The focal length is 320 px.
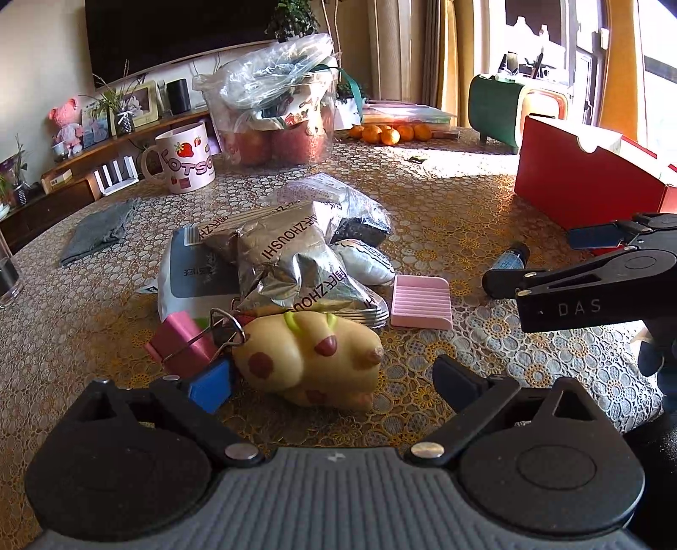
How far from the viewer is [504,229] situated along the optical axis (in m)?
0.296

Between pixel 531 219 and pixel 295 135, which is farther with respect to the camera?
pixel 295 135

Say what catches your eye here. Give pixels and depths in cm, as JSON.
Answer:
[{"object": "yellow plush toy", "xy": [313, 360], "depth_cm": 13.4}, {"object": "table", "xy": [486, 199], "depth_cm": 35.3}, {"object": "pink tray", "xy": [420, 301], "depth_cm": 21.6}]

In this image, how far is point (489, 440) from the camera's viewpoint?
5.8 centimetres

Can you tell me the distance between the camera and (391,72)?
1.509 meters

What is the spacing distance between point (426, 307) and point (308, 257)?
3.77 inches

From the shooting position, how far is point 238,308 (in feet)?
0.526

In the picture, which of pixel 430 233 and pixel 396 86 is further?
pixel 396 86

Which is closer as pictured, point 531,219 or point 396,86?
point 531,219

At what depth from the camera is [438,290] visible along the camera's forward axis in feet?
0.741

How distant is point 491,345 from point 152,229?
389 mm

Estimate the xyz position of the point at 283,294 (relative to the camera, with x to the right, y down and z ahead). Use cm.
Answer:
(-2.6, 0.7, 16.0)

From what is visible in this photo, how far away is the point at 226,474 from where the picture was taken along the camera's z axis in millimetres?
51

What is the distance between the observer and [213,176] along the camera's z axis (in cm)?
46.1

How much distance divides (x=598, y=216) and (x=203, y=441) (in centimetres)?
36.6

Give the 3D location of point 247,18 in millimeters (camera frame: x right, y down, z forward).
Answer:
(-500, -1512, 1299)

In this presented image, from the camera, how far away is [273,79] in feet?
1.295

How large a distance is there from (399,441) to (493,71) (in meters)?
1.908
